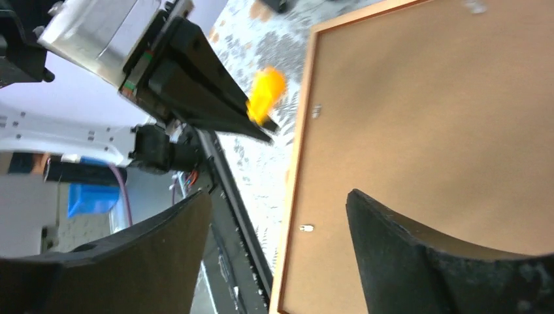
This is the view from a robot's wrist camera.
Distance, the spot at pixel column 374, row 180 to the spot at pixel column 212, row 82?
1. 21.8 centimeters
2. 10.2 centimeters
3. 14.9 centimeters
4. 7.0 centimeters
1.
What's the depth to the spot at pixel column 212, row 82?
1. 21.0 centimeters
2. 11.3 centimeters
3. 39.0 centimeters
1.
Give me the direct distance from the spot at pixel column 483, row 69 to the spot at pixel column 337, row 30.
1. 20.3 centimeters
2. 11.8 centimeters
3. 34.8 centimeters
1.
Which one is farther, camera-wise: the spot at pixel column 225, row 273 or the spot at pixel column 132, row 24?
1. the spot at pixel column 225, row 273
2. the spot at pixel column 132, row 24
1.
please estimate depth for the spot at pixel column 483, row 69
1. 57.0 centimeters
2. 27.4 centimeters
2.
